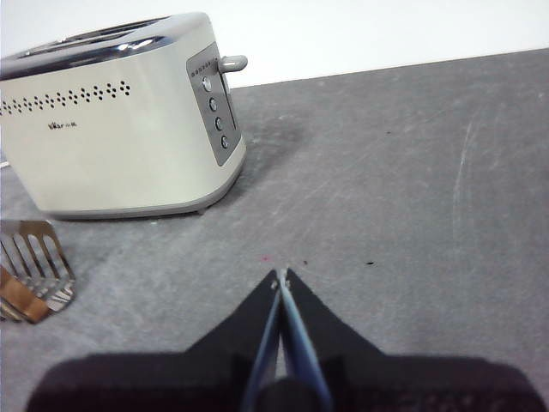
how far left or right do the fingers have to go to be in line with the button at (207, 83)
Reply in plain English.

The left/right gap between the gripper fingers and the button at (207, 83) measures 0.073 m to the left.

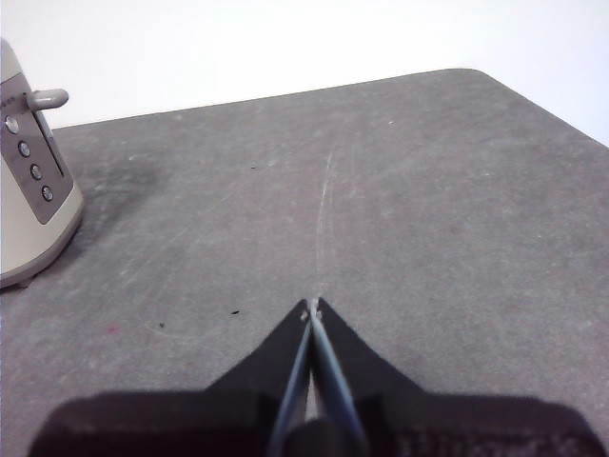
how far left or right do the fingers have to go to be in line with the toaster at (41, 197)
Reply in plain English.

The left/right gap between the gripper fingers and the toaster at (41, 197) measures 0.227 m to the left.

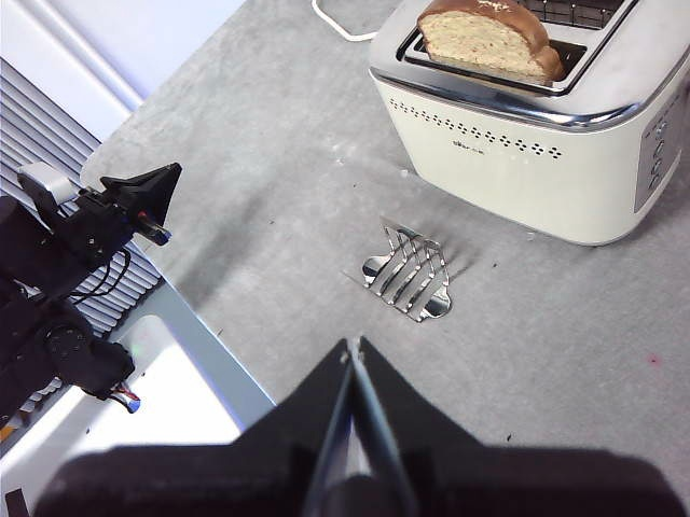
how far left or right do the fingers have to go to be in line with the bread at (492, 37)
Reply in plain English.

The left/right gap between the gripper fingers and the bread at (492, 37) measures 0.096 m to the right.

